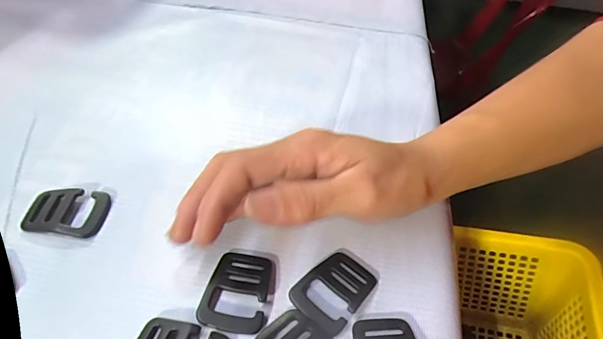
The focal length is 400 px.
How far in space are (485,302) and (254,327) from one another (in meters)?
0.263

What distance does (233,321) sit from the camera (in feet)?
0.644

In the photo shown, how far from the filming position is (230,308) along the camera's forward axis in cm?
20.6

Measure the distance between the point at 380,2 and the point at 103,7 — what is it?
0.313 metres

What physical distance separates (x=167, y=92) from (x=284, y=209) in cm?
19.5

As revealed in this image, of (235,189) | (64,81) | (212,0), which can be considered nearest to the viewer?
(235,189)

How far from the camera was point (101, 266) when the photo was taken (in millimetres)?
215

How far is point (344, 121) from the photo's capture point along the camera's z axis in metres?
0.322

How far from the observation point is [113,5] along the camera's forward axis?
41.4 cm

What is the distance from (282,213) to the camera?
178mm

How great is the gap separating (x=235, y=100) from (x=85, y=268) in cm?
16.9

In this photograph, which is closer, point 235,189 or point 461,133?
point 235,189

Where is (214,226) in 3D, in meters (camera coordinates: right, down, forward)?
(-0.040, 0.026, 0.183)

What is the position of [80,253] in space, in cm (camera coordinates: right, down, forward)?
(-12.1, 4.6, 21.9)

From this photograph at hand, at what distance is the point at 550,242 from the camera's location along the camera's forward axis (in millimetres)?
312

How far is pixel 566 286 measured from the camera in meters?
0.316

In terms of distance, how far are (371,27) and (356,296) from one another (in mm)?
320

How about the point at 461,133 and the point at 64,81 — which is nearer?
the point at 461,133

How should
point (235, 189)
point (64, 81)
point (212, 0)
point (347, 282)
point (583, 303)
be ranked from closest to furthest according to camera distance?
point (235, 189) → point (347, 282) → point (583, 303) → point (64, 81) → point (212, 0)

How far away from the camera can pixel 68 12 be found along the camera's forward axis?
1.314 feet

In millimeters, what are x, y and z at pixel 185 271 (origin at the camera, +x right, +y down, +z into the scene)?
(-63, 55, 217)

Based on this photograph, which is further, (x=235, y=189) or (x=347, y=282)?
(x=347, y=282)

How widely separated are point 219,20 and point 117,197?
0.782ft
